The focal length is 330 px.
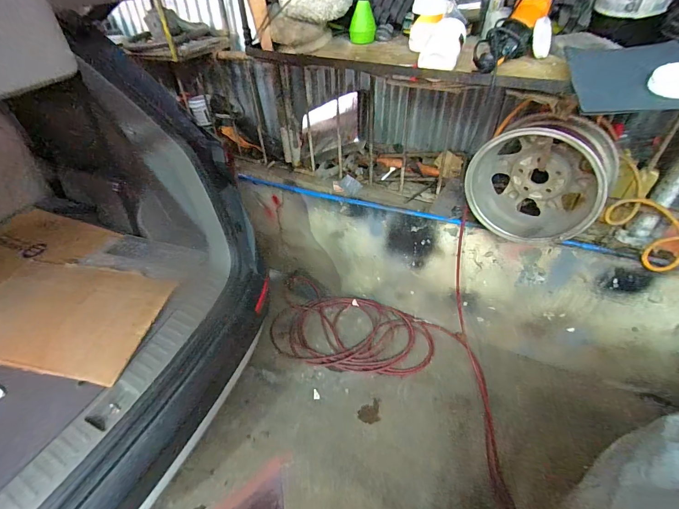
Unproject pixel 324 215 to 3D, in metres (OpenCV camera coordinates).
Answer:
(-0.084, -0.207, 1.723)

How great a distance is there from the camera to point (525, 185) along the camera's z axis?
1.197 metres

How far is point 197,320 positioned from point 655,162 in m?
1.612

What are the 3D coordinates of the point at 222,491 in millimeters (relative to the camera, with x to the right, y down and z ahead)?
(-500, 1007, 1385)

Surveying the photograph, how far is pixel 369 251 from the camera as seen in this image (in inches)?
68.30

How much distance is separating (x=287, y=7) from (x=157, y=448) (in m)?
1.436

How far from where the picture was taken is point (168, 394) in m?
1.002

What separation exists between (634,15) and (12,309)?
2235mm

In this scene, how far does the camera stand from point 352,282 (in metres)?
1.960

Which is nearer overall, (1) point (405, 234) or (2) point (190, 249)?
(2) point (190, 249)

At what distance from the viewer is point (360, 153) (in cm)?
160.1

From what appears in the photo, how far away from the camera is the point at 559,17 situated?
0.982 m

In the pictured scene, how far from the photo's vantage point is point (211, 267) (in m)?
1.276

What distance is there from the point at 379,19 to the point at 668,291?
1401mm

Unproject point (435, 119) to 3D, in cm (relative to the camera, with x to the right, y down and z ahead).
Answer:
(42.8, -60.7, 149.5)

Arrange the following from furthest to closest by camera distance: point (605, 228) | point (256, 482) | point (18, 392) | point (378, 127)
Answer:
point (378, 127) → point (256, 482) → point (605, 228) → point (18, 392)

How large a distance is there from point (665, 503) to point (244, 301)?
1.249m

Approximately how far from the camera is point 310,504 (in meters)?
1.266

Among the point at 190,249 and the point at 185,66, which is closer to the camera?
the point at 190,249

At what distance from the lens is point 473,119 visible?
140.1 centimetres

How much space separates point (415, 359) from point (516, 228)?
2.860ft

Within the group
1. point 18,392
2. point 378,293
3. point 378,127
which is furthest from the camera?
point 378,293

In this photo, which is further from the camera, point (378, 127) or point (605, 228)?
point (378, 127)
